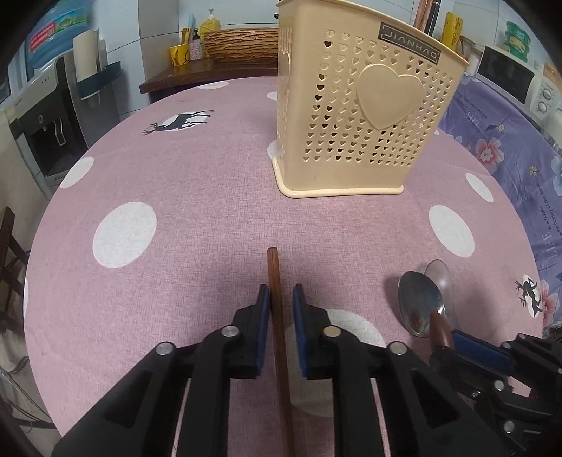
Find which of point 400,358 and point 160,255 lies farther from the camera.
Point 160,255.
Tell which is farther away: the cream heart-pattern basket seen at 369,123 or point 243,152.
Point 243,152.
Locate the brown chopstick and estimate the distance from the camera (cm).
278,316, 12 centimetres
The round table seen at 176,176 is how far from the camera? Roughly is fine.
19 centimetres.
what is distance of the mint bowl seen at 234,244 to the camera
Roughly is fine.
I don't see a mint bowl.
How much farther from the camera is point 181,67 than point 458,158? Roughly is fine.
30 centimetres.
